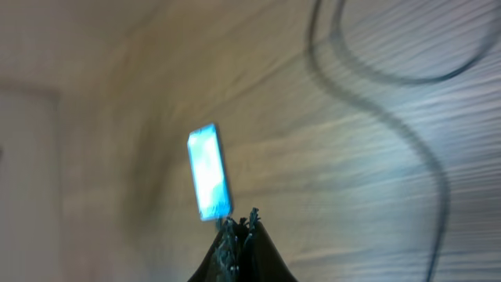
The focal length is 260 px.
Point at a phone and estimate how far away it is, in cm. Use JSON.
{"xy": [204, 148], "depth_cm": 46.9}
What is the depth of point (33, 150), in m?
0.867
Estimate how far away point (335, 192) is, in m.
0.337
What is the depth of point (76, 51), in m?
0.701
